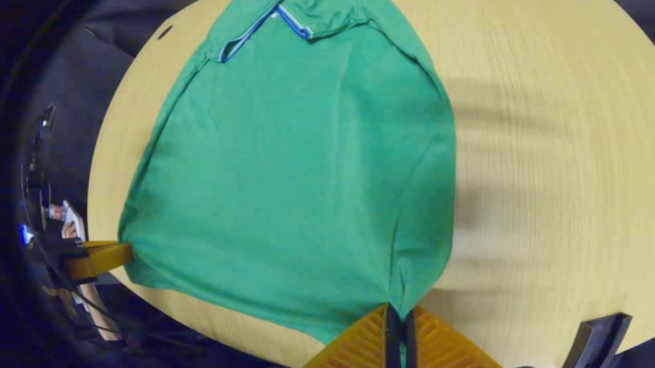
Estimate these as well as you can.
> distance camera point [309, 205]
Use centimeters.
19.4 cm.
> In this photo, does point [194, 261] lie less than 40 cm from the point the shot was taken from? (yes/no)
Yes.
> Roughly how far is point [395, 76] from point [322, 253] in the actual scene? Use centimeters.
16.9 cm.
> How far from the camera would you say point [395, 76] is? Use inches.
7.5 in.
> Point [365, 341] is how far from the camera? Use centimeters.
9.6 cm.
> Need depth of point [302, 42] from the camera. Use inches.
9.2 in.
